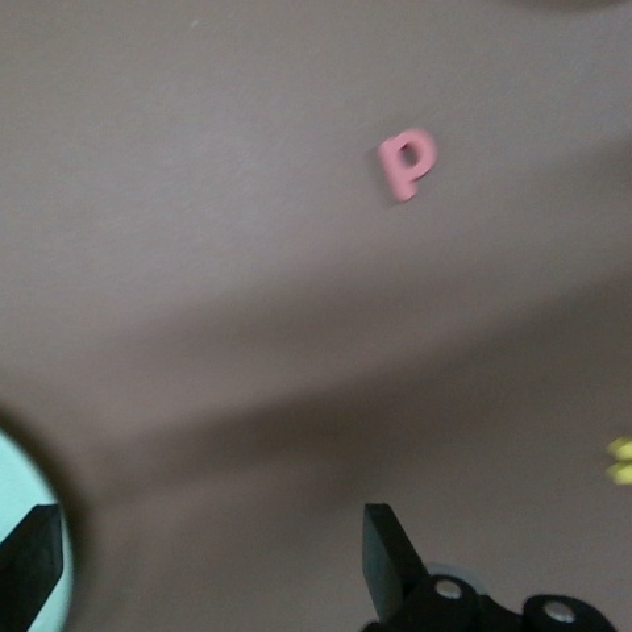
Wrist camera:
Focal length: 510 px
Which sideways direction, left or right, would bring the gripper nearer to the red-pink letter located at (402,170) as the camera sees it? right
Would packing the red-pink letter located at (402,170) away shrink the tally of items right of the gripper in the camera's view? yes
